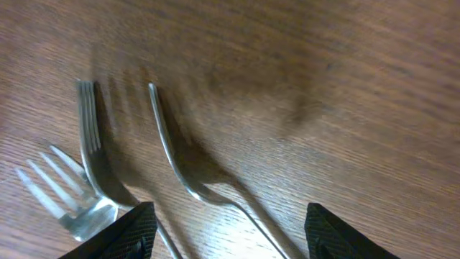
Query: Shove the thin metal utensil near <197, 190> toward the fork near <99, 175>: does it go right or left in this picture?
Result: left
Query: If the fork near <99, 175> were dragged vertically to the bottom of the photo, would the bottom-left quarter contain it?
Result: yes
